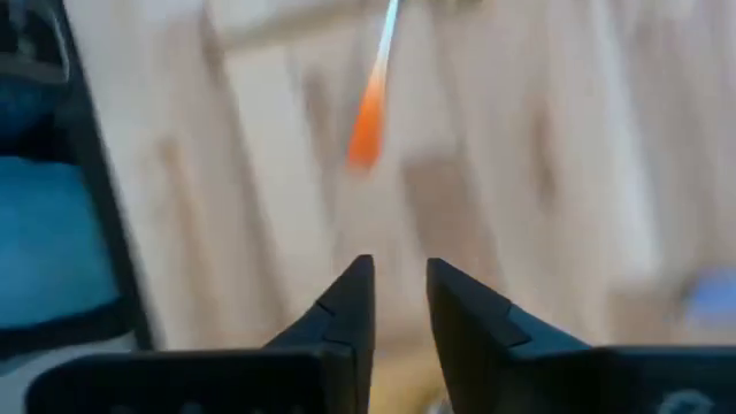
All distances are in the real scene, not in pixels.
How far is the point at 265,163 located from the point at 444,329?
17.8cm

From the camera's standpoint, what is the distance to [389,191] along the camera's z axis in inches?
8.86

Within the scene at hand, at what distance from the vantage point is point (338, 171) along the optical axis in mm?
228

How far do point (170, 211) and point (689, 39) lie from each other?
0.320 meters

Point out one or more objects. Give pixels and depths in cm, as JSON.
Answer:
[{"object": "blurred orange handle", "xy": [368, 128], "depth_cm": 22.4}]

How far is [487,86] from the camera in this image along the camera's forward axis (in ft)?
0.702

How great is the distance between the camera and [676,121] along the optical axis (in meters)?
0.203

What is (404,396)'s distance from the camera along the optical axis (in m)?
0.217

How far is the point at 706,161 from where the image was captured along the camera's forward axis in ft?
0.666

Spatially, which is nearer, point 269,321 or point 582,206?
point 582,206

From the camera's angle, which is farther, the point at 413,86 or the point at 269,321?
the point at 269,321

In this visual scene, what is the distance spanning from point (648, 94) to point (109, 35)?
1.078ft

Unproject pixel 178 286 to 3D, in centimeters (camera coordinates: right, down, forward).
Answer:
(-13.0, 5.3, 24.6)

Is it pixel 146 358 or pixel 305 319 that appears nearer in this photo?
pixel 146 358

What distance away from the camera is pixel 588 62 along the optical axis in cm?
20.7

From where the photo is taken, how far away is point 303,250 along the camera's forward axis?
0.234 metres

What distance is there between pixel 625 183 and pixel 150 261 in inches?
11.73

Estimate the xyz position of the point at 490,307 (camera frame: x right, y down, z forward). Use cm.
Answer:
(2.3, 2.0, 7.3)
